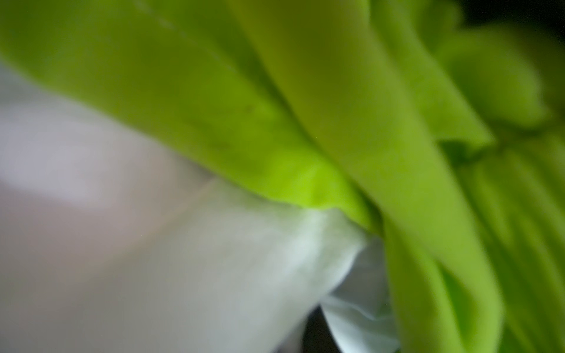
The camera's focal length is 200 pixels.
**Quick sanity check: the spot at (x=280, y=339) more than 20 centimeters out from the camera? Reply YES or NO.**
NO

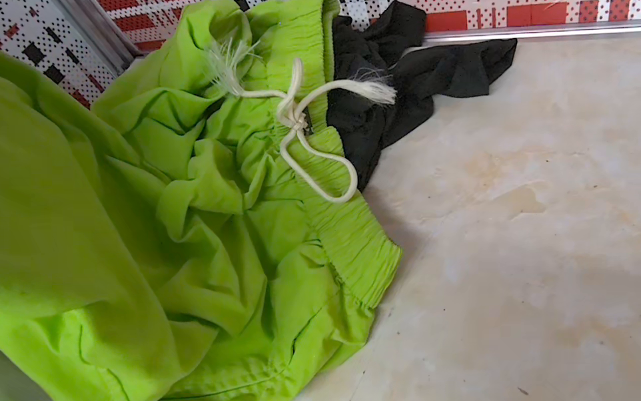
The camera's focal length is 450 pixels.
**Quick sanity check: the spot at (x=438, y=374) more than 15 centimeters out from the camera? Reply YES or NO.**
YES

